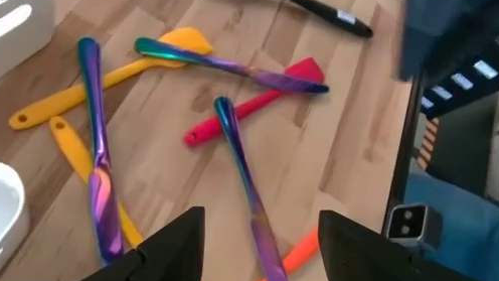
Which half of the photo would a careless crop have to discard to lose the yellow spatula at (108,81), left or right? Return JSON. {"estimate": "left"}
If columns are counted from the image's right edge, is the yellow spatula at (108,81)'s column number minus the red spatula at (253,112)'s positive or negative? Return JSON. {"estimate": "positive"}
